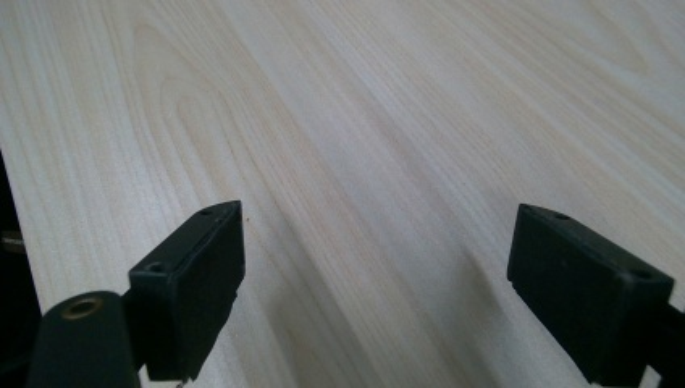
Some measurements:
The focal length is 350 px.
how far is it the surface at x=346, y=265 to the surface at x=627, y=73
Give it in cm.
Approx. 13.9 cm.
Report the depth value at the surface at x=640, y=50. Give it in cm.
Approx. 14.6 cm.
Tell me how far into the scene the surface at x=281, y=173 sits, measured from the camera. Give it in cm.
Approx. 13.0 cm.
